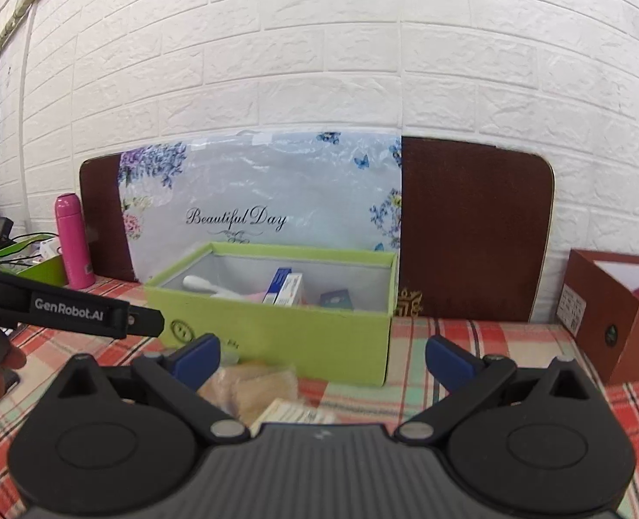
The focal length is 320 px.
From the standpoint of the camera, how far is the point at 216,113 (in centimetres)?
44.1

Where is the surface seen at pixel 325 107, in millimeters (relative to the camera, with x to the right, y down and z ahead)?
(9, -206, 402)

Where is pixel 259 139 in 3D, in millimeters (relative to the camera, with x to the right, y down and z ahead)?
(-82, -164, 417)

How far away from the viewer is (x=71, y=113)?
0.52 meters

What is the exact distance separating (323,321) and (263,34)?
1.333ft

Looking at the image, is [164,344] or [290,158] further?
[290,158]

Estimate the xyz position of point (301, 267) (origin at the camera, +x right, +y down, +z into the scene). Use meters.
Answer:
(-0.024, 0.012, 0.446)

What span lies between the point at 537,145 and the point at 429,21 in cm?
22.1

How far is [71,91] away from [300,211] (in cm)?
63.5

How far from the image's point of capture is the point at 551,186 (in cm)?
33.6

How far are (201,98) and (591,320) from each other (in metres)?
0.64

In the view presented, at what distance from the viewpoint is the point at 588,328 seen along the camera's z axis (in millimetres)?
293

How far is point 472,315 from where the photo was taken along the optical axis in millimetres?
418

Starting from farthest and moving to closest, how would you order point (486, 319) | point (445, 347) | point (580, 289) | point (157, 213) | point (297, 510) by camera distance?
point (157, 213)
point (486, 319)
point (580, 289)
point (445, 347)
point (297, 510)

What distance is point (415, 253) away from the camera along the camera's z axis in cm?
41.3

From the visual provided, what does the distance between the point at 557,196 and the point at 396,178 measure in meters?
0.24

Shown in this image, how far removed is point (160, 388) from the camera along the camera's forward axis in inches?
2.71

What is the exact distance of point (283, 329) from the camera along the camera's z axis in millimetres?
301

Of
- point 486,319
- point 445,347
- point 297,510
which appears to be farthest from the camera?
point 486,319

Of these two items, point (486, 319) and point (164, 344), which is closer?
point (164, 344)

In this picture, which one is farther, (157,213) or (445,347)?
(157,213)

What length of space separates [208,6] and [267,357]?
0.53 metres

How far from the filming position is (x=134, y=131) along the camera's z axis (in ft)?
1.60
